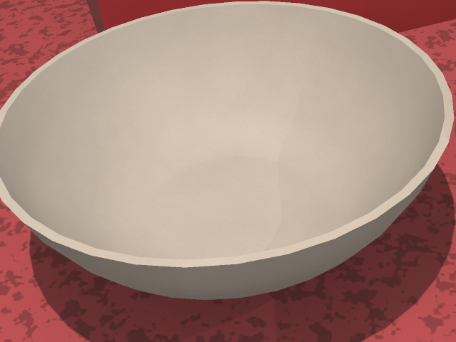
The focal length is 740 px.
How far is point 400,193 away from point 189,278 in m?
0.067

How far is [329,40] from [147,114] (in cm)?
8.6

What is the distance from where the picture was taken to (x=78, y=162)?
1.000 ft

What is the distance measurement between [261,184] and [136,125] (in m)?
0.063

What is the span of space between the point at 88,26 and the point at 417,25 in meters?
0.194

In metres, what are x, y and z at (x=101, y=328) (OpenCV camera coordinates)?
(-0.045, 0.056, 0.262)

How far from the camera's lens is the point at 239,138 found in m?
0.334

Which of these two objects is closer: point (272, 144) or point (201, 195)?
point (201, 195)

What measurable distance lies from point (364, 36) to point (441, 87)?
0.181 feet

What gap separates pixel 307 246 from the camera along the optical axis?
0.207 metres

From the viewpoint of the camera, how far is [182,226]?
29.4 centimetres

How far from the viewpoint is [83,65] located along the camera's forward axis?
317 millimetres

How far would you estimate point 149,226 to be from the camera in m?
0.296

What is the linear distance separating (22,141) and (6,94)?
12.6 centimetres

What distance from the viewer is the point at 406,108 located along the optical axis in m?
0.285

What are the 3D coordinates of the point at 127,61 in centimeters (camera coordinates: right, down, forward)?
(-4.4, -4.8, 32.9)

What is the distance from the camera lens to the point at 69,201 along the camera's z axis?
0.287m

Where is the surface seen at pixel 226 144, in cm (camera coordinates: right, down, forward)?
(0.0, -1.2, 33.3)

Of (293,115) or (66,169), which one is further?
(293,115)

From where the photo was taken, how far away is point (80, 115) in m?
0.314

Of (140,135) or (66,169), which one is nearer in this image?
(66,169)
